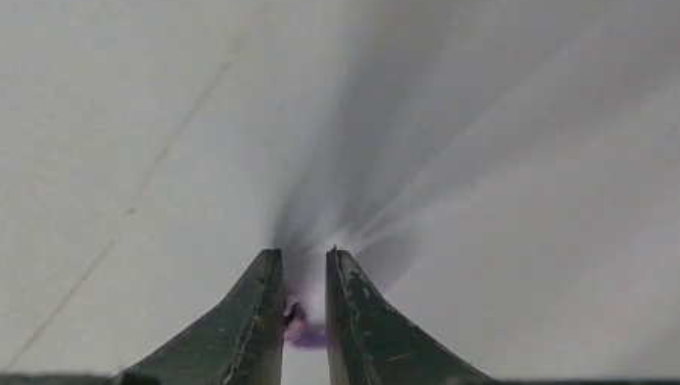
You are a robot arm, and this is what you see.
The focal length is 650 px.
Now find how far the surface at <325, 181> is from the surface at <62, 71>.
0.059 m
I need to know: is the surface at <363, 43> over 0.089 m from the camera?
yep
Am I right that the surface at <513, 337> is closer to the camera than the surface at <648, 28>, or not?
nope
